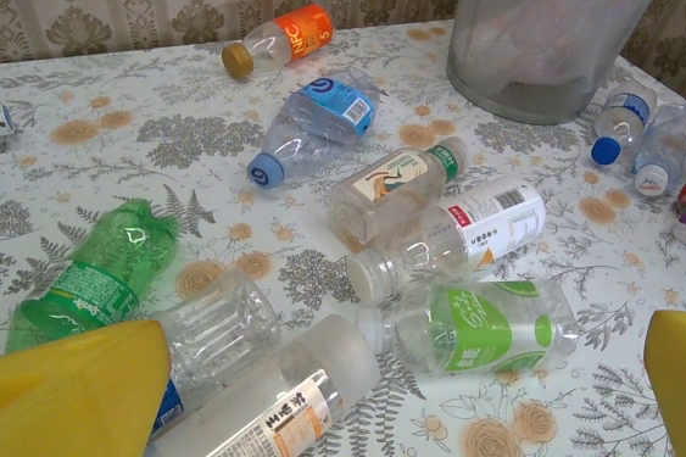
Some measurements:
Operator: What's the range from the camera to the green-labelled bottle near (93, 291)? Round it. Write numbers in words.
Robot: Thirty centimetres
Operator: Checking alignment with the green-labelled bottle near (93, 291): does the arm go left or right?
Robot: Left
